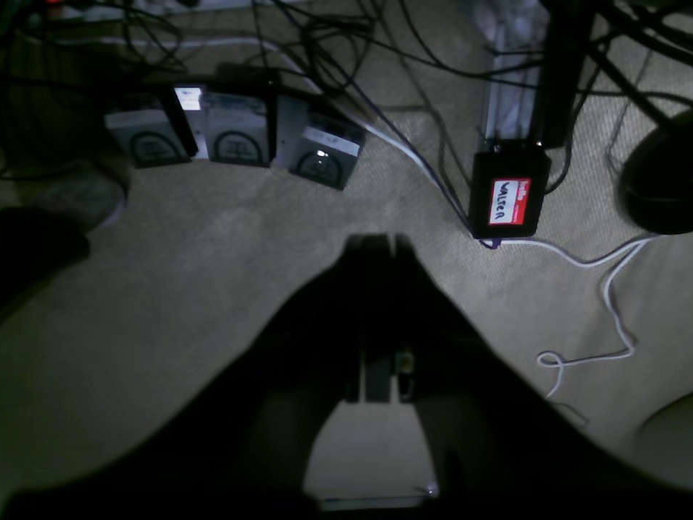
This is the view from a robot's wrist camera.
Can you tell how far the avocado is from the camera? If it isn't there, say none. none
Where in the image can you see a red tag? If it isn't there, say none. (x=509, y=198)
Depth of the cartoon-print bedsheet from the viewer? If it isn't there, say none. none
